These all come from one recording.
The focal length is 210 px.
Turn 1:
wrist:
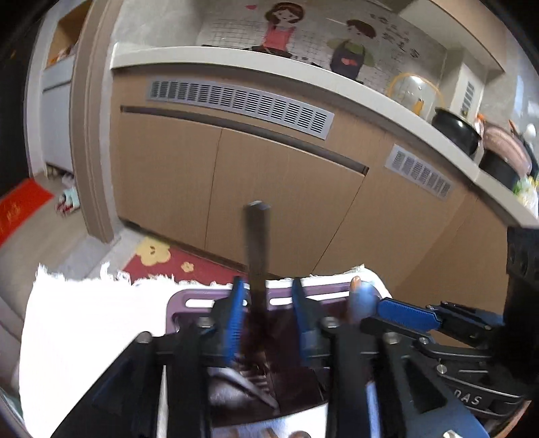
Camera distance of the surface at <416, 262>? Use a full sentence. The range from the camera to the surface at <416, 262> is 0.694 m.
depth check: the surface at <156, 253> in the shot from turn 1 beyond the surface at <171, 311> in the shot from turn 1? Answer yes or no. yes
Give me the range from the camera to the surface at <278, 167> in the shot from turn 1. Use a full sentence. Seen from the camera, the surface at <278, 167> in the shot from turn 1 lies at a depth of 0.590 m.
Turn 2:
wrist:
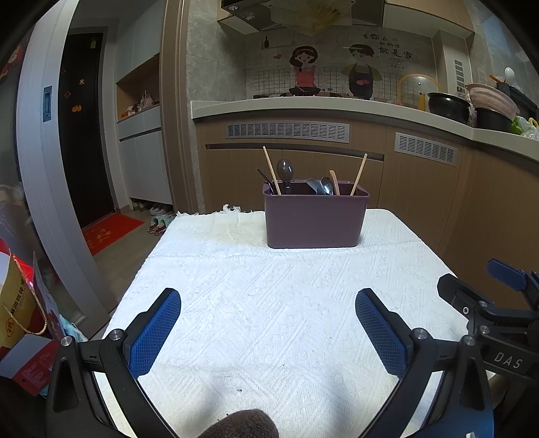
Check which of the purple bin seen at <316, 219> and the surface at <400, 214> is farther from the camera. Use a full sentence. Of the purple bin seen at <316, 219> and the surface at <400, 214>, the one sitting further away is the surface at <400, 214>.
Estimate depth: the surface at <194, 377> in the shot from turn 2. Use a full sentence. Relative to the camera, the surface at <194, 377> in the shot from turn 2 sits at a depth of 0.171 m.
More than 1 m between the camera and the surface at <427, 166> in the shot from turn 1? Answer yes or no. no
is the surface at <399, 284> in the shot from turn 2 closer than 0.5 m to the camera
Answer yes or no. yes
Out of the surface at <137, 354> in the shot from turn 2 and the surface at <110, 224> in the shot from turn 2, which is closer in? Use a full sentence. Between the surface at <137, 354> in the shot from turn 2 and the surface at <110, 224> in the shot from turn 2, the lens is nearest to the surface at <137, 354> in the shot from turn 2.
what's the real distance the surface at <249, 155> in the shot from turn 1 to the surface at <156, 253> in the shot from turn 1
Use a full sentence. The 3D distance between the surface at <249, 155> in the shot from turn 1 and the surface at <156, 253> in the shot from turn 1 comes to 0.645 m.
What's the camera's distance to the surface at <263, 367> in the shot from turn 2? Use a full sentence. From where the picture was taken, the surface at <263, 367> in the shot from turn 2 is about 0.187 m away.
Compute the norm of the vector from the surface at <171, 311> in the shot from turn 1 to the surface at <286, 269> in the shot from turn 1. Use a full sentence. The surface at <286, 269> in the shot from turn 1 lies at a distance from the surface at <171, 311> in the shot from turn 1 of about 0.736 m.
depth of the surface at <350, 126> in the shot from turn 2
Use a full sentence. In camera coordinates, the surface at <350, 126> in the shot from turn 2 has a depth of 0.713 m.
